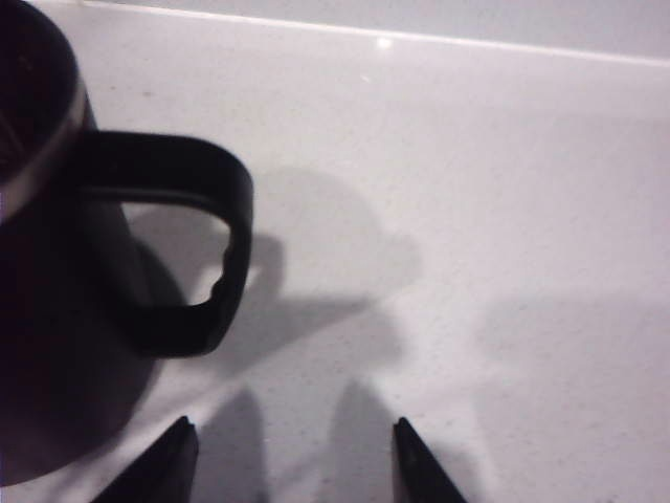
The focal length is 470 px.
The mug at 63,313 has a depth from the camera of 0.10 meters.
For the fingers to line up with the mug at 63,313, the hand should shift 0.05 meters to the left.
Seen from the hand camera, aiming at the mug at 63,313 calls for a shift up.
